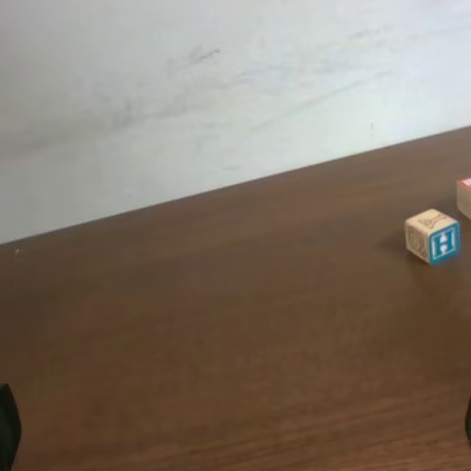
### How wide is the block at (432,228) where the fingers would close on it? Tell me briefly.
0.044 m or so.

